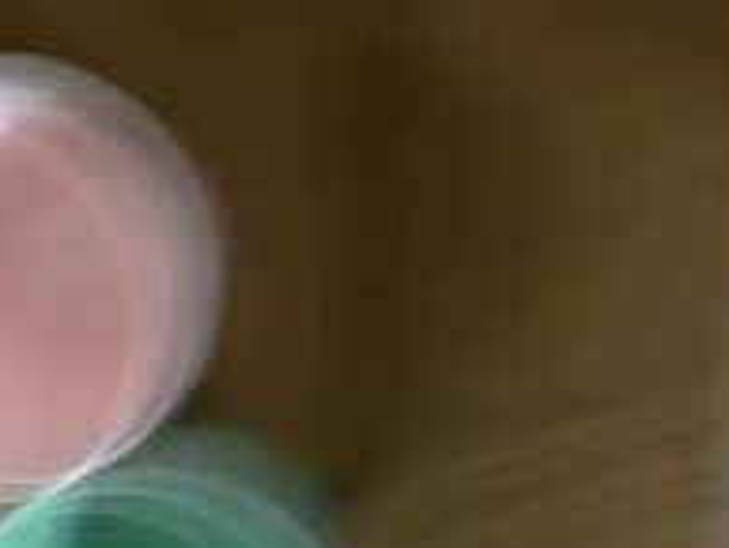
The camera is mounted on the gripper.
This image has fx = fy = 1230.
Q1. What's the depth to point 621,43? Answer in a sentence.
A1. Seen from the camera, point 621,43 lies at a depth of 29.1 centimeters.

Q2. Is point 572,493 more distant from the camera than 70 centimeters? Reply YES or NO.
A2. NO

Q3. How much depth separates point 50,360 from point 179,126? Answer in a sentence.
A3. From the camera, point 179,126 is more distant than point 50,360 by 5.9 centimeters.

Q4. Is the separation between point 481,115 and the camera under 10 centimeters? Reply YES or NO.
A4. NO

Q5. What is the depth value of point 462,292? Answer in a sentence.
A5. From the lens, point 462,292 is about 30.1 centimeters away.

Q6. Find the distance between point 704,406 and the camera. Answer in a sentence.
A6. Measured from the camera, point 704,406 is 30.1 centimeters away.

